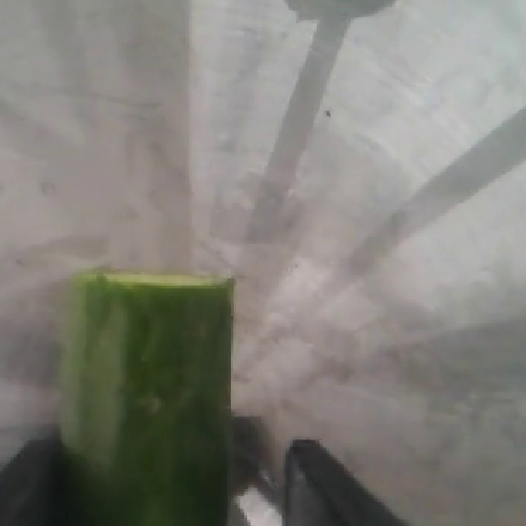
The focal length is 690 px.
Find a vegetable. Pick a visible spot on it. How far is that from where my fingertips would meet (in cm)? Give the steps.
Where the fingertips would meet: at (175, 515), depth ≈ 12.0 cm
Vegetable: at (150, 337), depth ≈ 10.2 cm
Ahead = object depth - fingertip depth = 10.2 - 12.0 = -1.8 cm
Right of the fingertips ≈ -0.4 cm
Down from the fingertips ≈ -3.1 cm
Straight-line distance = √(ahead² + right² + down²) = √((-1.8)² + (-0.4)² + (-3.1)²) = 3.6 cm
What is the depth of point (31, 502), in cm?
11.0
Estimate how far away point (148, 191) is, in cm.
13.6
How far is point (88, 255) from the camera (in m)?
0.133
